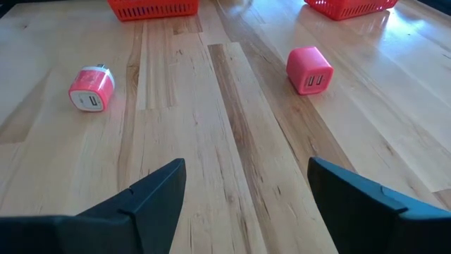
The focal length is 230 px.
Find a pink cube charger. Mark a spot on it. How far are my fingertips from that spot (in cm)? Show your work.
Where the fingertips would meet: pixel (252, 165), depth ≈ 10.9 cm
Pink cube charger: pixel (309, 68), depth ≈ 22.0 cm
Ahead = object depth - fingertip depth = 22.0 - 10.9 = 11.1 cm
Right of the fingertips ≈ 6.5 cm
Down from the fingertips ≈ -7.5 cm
Total distance = √(ahead² + right² + down²) = √(11.1² + 6.5² + (-7.5)²) = 14.9 cm
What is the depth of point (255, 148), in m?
0.20
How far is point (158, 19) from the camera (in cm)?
36.6
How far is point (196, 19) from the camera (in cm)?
36.7
